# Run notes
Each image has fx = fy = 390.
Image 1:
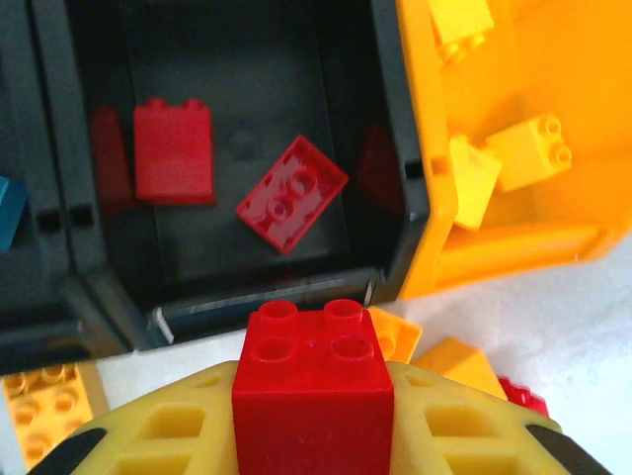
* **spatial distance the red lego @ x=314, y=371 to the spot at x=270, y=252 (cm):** 13.3
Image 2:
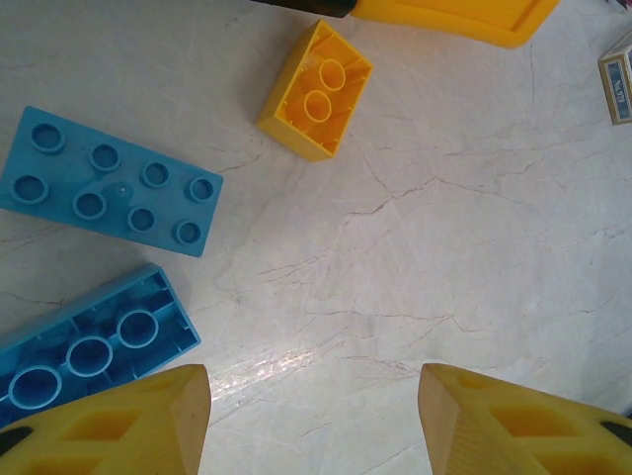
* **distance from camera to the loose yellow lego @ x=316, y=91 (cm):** 16.0
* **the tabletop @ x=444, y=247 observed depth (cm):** 23.5
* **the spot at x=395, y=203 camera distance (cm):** 21.4
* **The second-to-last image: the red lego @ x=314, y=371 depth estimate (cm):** 7.6
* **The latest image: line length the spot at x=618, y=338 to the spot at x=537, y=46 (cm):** 27.8
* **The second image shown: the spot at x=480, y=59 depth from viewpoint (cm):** 24.4
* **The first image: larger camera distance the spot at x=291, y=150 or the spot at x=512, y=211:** spot at x=512, y=211
